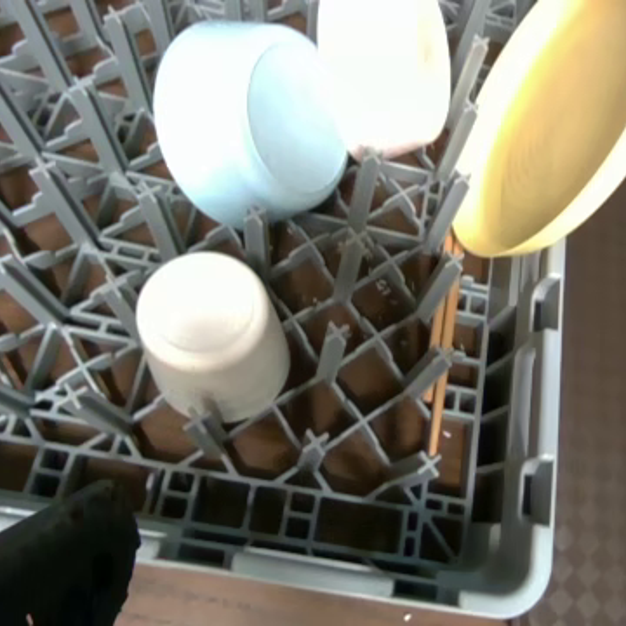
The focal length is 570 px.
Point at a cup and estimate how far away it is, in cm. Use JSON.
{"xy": [244, 115], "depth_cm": 27.7}
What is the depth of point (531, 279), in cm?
33.6
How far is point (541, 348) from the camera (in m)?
0.287
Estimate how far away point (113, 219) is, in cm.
36.3
